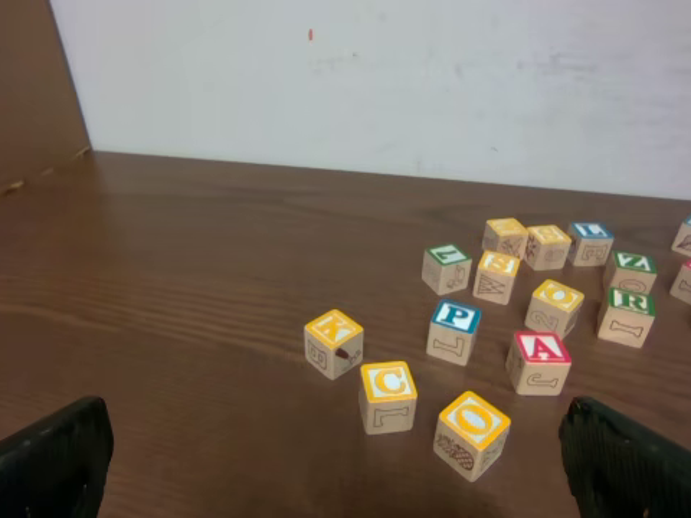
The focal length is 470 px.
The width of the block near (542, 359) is 0.039 m.
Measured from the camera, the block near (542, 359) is 0.293 m away.
